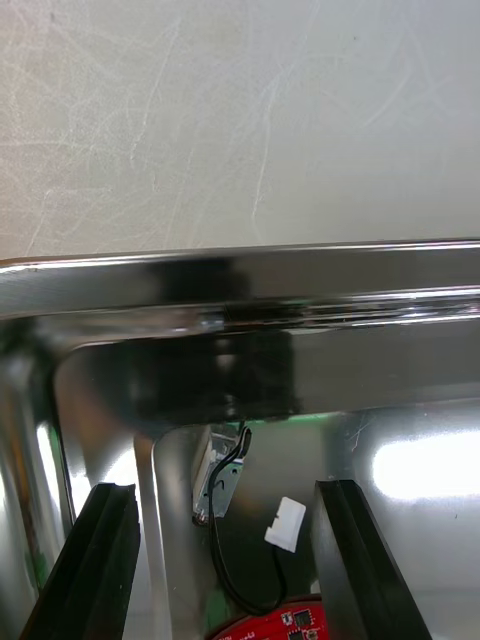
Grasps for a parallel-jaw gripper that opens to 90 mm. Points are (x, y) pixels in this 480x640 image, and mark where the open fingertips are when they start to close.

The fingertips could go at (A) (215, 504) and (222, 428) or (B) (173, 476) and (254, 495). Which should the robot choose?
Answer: B

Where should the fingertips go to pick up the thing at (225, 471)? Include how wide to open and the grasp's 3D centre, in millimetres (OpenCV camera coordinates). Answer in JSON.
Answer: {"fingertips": [[164, 465], [266, 485]], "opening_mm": 35, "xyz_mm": [-5, 55, 130]}

